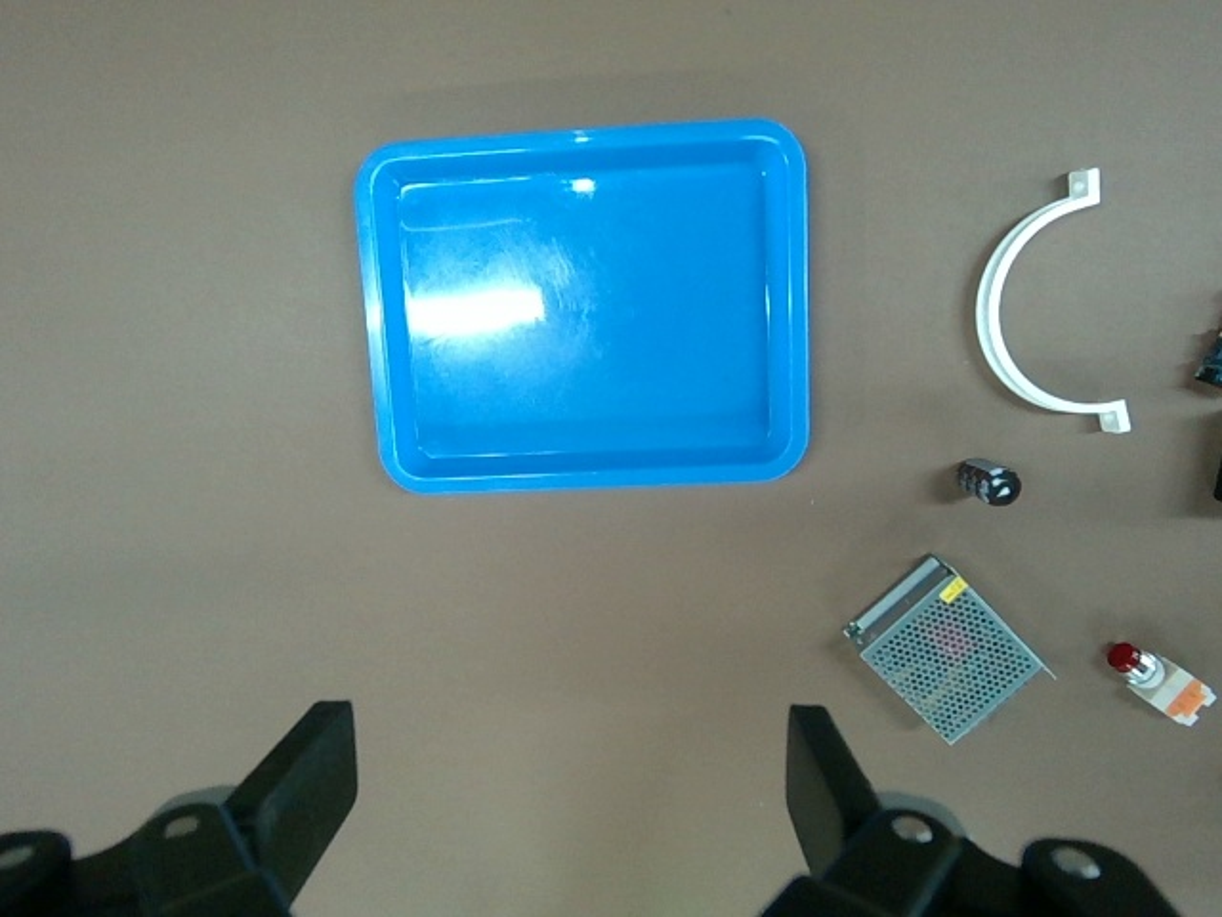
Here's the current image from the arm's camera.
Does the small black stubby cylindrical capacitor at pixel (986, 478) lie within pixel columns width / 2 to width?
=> yes
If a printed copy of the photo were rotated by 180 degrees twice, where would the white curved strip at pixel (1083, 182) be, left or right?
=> right
